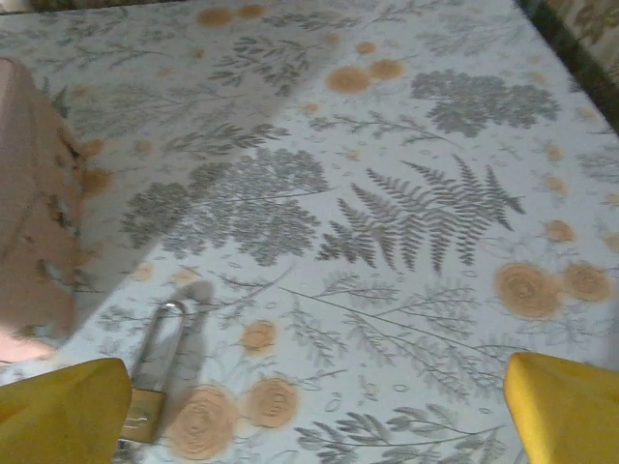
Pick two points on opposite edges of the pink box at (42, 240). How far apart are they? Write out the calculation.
Actual span ~ 17.4 cm
Edges: (42, 93), (42, 355)
Span in the image = 355 - 93 = 262 px
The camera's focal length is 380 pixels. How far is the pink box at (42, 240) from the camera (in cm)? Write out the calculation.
Distance from the camera = focal length * actual span / span in the image = 380 * 17.4 / 262 = 25.2 cm
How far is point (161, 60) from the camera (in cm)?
37.9
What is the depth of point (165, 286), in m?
0.25
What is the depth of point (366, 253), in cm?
26.2
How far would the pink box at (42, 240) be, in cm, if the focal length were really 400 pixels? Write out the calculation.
Distance from the camera = focal length * actual span / span in the image = 400 * 17.4 / 262 = 26.6 cm
